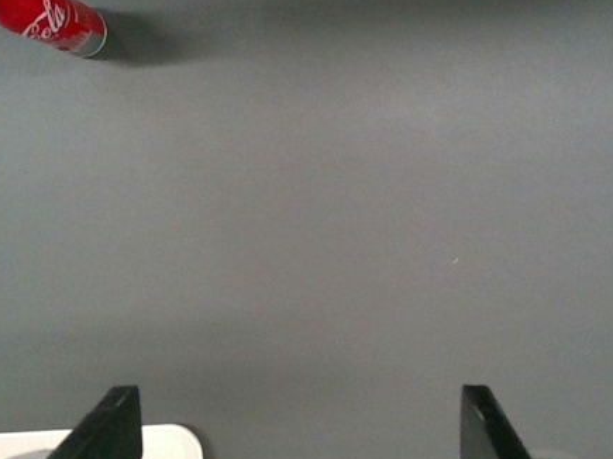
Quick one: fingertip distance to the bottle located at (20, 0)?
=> 43.1 centimeters.
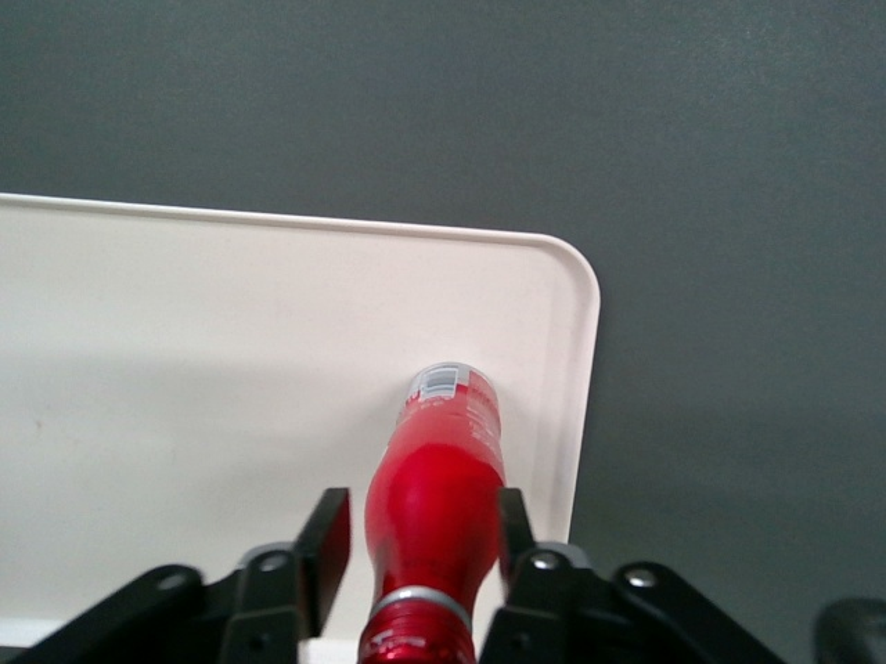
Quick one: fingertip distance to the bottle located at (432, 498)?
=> 1.0 centimeters.
